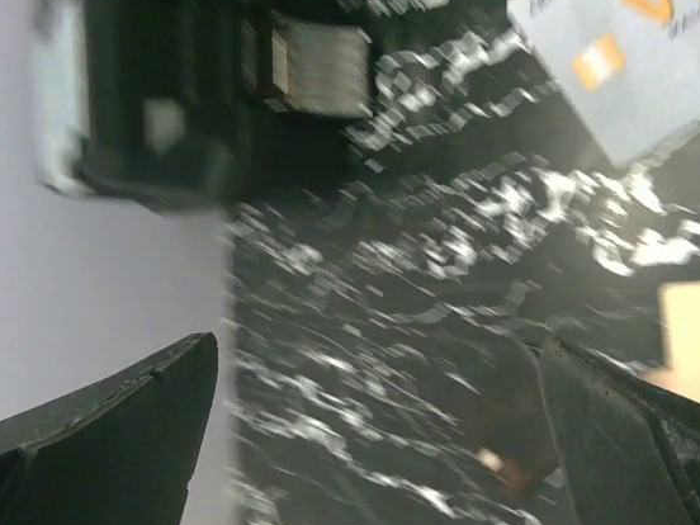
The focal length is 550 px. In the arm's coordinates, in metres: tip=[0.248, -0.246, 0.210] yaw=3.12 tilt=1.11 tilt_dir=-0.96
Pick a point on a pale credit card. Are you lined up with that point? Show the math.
Pale credit card: at (660, 42)
Spot straight below the gripper: (664, 302)
Gap right in the picture ≈ 0.058 m
Gap up in the picture ≈ 0.074 m
Picture right, in the arm's axes = (cos(yaw), sin(yaw)) = (cos(3.12), sin(3.12)) = (-1.000, 0.022)
Picture up, in the arm's axes = (-sin(yaw), cos(yaw)) = (-0.022, -1.000)
Move = gap right · picture right + gap up · picture up = 0.058 · (-1.000, 0.022) + 0.074 · (-0.022, -1.000) = (-0.060, -0.073) m
New position = tip + move = (0.248, -0.246) + (-0.060, -0.073) = (0.188, -0.319) m
Distance to move = √((-0.060)² + (-0.073)²) = 0.094 m
Lined up (within 0.02 m)? 0.094 ≥ 0.02, so no
